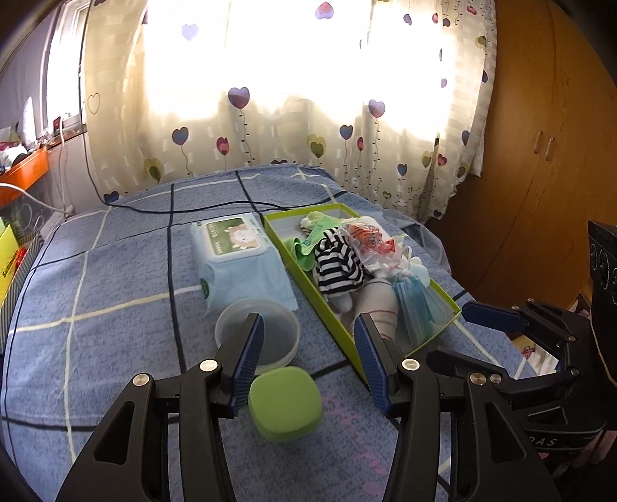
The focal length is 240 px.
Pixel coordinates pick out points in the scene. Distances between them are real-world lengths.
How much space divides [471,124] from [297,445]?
40.12 inches

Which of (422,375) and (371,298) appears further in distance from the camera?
(371,298)

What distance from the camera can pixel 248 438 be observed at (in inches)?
6.16

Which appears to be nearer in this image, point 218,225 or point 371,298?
point 371,298

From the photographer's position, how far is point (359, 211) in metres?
0.474

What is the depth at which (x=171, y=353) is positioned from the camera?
20.7 cm

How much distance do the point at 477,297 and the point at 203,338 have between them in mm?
1111

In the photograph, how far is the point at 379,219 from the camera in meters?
0.446

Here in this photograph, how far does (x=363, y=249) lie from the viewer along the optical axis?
240mm

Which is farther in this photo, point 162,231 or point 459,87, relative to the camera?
point 459,87

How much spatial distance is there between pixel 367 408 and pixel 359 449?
0.043 metres

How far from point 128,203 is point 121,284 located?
10.64 inches

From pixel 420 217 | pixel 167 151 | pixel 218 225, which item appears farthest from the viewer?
pixel 420 217

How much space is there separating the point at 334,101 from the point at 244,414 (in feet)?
2.368

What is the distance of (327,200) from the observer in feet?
1.607

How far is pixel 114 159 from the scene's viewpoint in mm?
388

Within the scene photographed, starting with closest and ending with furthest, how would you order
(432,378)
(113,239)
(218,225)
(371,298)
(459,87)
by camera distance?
(432,378) < (371,298) < (218,225) < (113,239) < (459,87)

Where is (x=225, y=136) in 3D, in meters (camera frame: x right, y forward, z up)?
(-0.211, 0.535, 0.320)

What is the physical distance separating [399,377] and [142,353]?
9.89 inches

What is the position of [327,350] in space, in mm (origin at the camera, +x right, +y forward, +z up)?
(22, 237, -96)

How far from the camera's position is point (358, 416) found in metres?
0.182

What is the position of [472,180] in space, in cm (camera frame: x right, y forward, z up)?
(69.8, 78.0, 33.1)

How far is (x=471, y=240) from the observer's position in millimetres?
851
